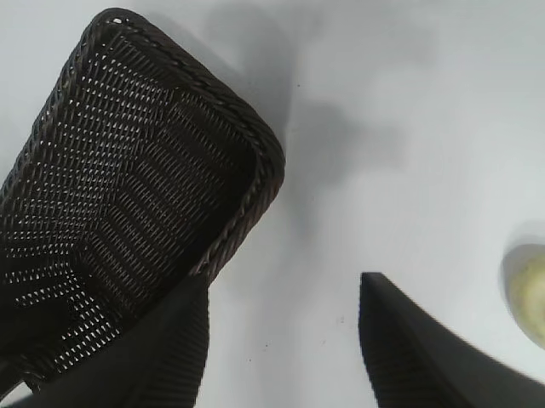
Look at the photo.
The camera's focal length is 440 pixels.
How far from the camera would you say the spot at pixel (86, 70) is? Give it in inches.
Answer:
~13.0 inches
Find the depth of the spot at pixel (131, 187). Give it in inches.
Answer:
~15.8 inches
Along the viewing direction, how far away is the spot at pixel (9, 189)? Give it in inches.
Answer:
~13.1 inches
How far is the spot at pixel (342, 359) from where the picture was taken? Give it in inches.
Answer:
~12.8 inches
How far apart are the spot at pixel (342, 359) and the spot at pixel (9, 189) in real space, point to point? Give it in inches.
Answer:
~11.1 inches
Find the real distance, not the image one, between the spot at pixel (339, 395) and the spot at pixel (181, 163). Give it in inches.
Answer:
~8.9 inches
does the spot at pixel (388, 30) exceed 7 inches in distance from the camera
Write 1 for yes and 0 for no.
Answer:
1
